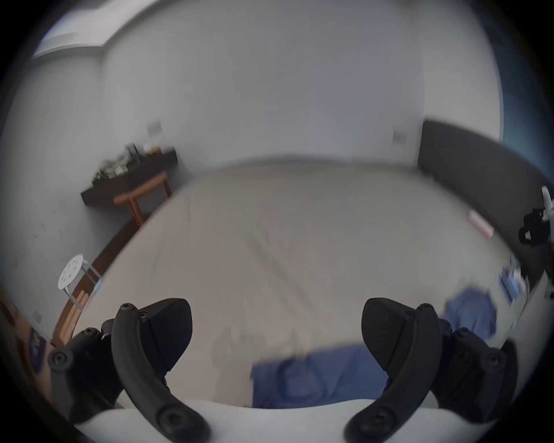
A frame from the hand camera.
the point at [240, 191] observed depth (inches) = 32.8
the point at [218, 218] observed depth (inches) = 25.3
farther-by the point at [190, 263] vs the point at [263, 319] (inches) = 5.4
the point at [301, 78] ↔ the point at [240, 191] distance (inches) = 37.8
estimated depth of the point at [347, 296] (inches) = 13.3
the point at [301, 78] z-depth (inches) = 34.8
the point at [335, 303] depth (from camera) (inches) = 13.0
